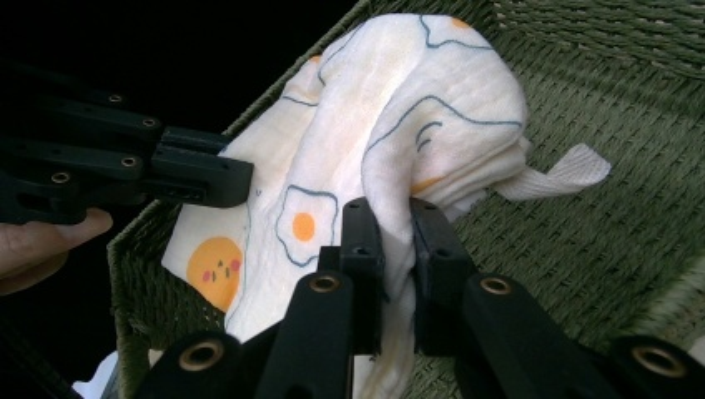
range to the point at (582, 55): 11.6 inches
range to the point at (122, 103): 6.7 inches
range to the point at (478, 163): 3.8 inches
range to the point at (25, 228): 5.1 inches
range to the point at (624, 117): 9.9 inches
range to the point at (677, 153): 8.7 inches
